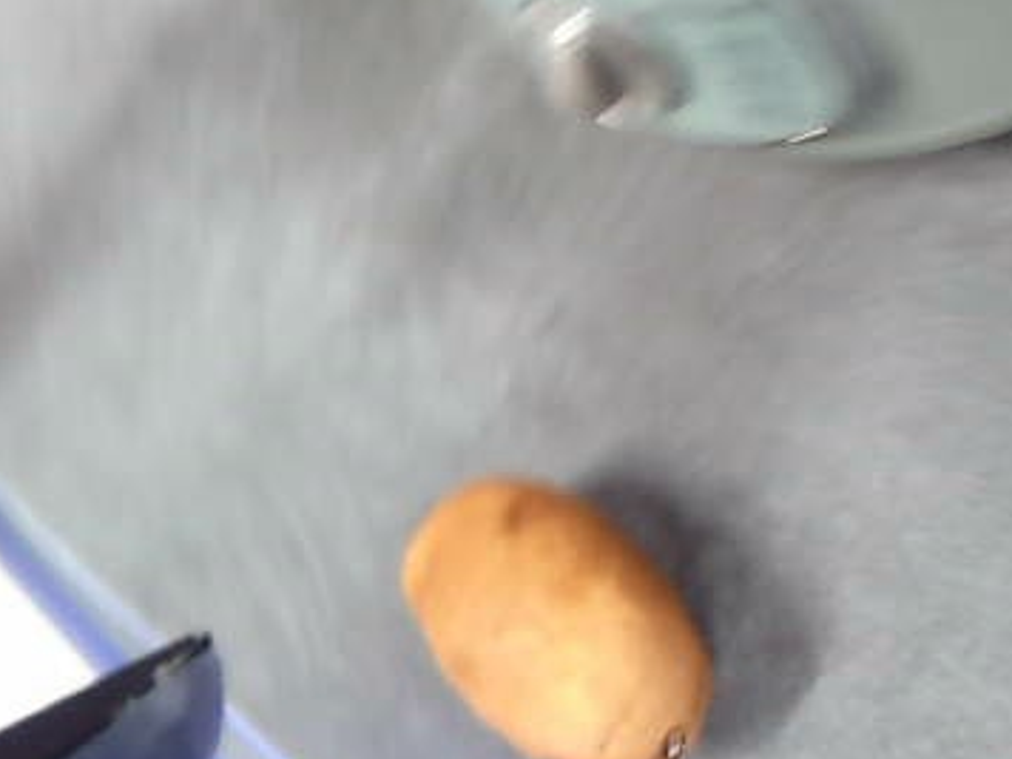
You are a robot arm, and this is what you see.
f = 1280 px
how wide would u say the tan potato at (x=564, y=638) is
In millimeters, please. about 56 millimeters
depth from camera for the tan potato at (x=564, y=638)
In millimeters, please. about 309 millimeters
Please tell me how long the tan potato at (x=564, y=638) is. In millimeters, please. about 90 millimeters
